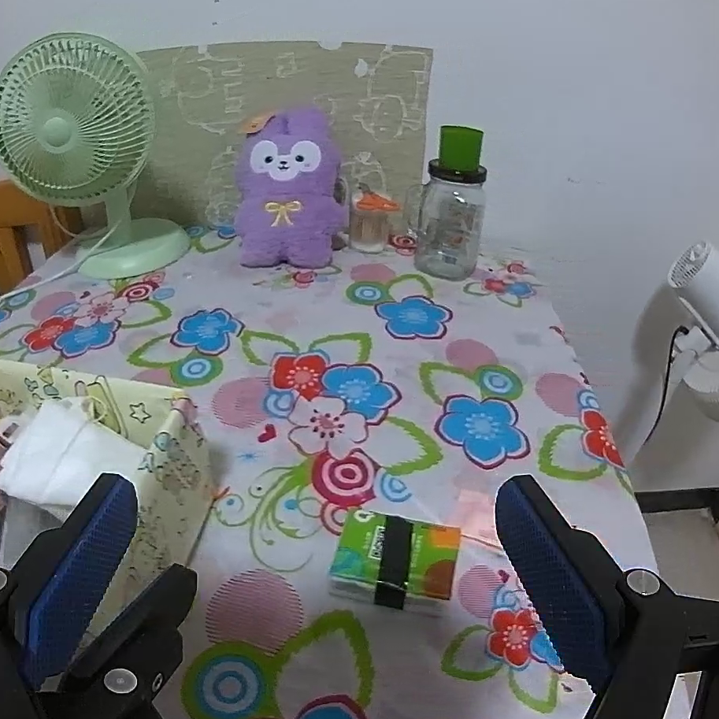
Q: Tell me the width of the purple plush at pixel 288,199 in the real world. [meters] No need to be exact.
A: around 0.13m
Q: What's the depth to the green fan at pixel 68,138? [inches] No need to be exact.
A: around 18in
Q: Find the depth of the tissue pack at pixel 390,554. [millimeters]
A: around 262mm
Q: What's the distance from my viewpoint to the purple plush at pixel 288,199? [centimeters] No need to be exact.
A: around 58cm
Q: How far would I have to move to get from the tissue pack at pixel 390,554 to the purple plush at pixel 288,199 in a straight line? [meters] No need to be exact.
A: around 0.44m
